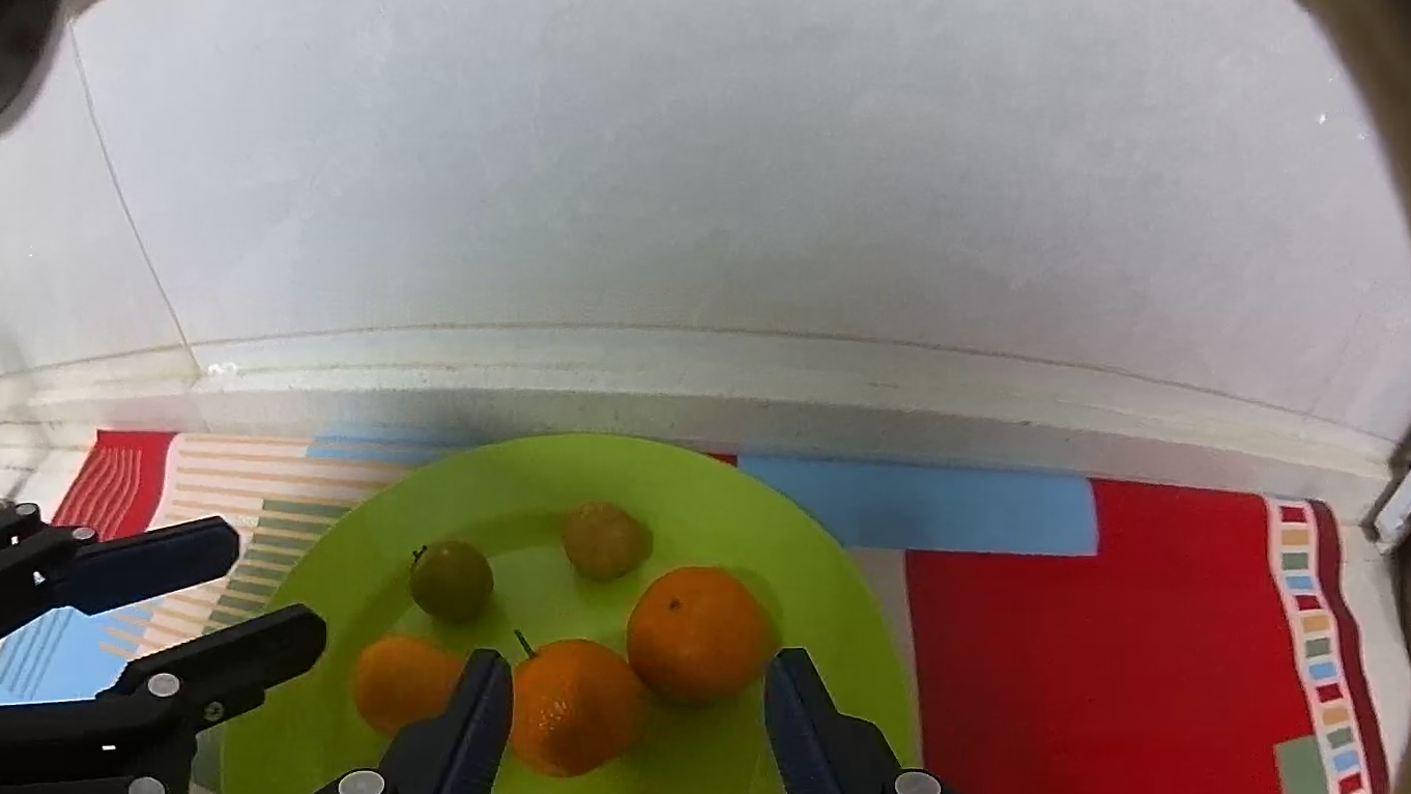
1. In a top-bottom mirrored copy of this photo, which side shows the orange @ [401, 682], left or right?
left
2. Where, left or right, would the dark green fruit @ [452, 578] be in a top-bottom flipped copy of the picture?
left
